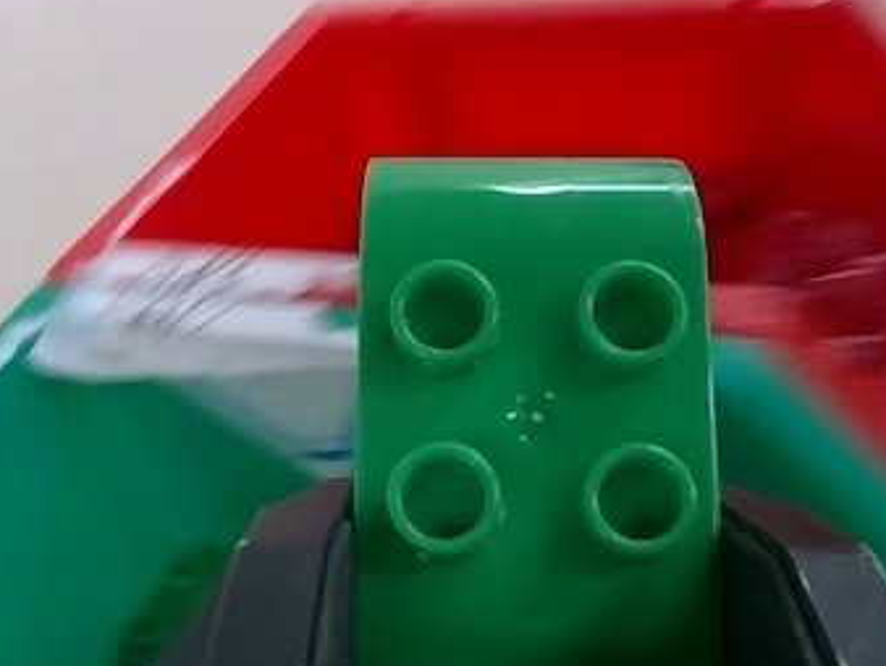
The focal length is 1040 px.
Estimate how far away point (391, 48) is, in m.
0.254
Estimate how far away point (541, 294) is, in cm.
8.7
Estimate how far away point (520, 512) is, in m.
0.083
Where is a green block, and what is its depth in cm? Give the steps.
Position in the image: (538, 433)
Opposite edges: (357, 465), (714, 465)
Size in the image = 714 - 357 = 357 px
True size ≈ 2.9 cm
Distance from the camera = focal length * true size / size in the image = 1040 * 2.9 / 357 = 8.4 cm
